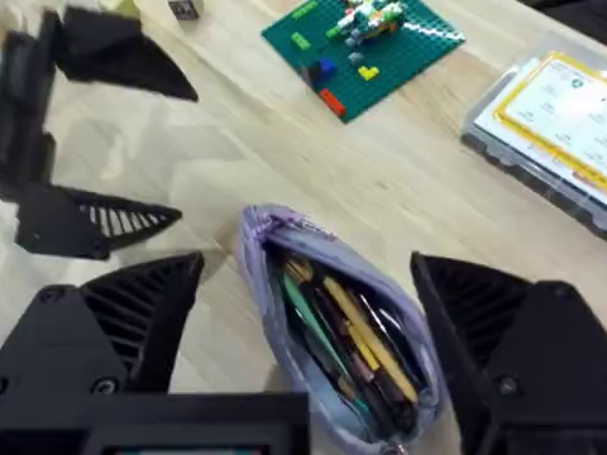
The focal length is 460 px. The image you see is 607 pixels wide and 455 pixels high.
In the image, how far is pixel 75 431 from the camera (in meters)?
0.10

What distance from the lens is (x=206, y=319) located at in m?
0.42

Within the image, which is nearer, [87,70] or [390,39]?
[87,70]

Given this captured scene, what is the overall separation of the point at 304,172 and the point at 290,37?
0.17 metres

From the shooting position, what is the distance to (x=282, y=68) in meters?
0.51

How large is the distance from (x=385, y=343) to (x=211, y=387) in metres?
0.15

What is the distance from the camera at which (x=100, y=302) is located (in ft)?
0.46

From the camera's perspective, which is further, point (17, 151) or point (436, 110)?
point (436, 110)

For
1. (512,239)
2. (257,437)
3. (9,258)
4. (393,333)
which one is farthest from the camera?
(9,258)

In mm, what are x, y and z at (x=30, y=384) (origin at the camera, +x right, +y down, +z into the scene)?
(-65, 37, 110)

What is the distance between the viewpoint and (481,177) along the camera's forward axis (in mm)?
427

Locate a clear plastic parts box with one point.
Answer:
(588,127)

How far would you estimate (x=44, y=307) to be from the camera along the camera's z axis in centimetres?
13.5

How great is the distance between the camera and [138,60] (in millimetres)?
347

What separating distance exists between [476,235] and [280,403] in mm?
346

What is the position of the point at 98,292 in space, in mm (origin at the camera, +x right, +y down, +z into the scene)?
(-65, 21, 147)

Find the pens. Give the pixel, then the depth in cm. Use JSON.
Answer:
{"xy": [338, 331], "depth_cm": 36.2}

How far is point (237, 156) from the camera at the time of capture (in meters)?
0.47

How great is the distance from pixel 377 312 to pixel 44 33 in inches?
12.04
